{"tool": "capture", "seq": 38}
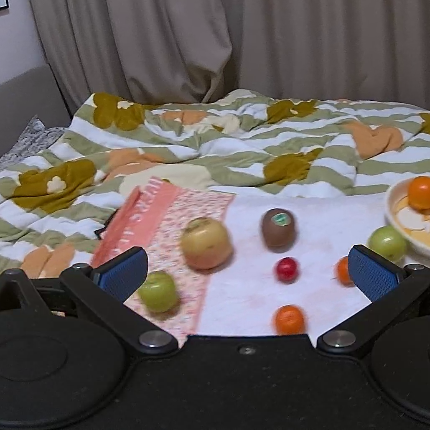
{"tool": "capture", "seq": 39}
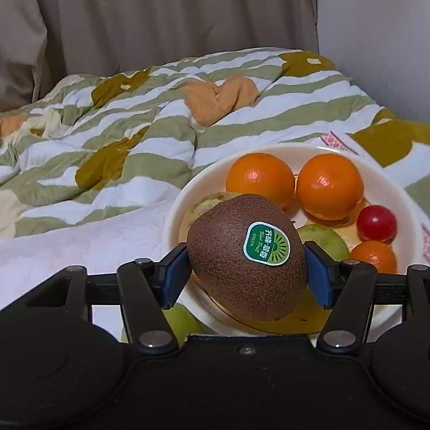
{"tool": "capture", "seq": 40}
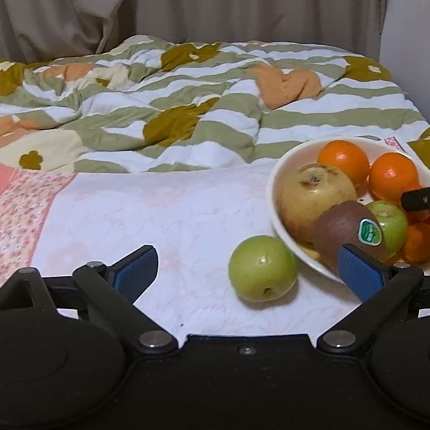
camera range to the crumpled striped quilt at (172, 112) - 0.761 m
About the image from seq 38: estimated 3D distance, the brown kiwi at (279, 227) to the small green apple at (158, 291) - 0.184 m
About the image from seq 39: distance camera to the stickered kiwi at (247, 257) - 0.124 m
